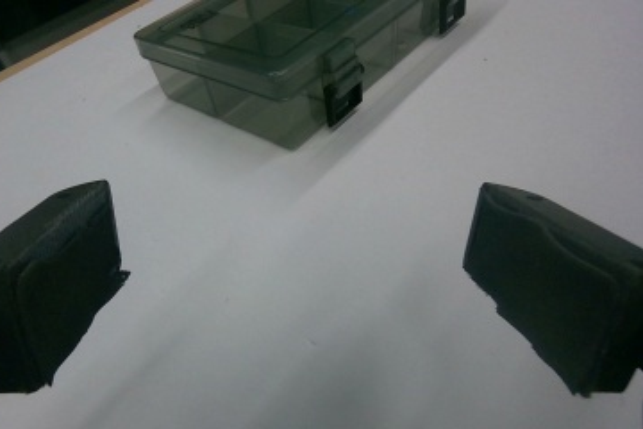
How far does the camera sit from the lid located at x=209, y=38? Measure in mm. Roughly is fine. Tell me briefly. Maybe 234 millimetres.
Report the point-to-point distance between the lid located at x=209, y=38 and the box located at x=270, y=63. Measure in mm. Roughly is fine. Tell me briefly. I get 71 millimetres.
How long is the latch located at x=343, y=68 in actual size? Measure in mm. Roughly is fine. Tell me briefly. It's about 40 millimetres long.
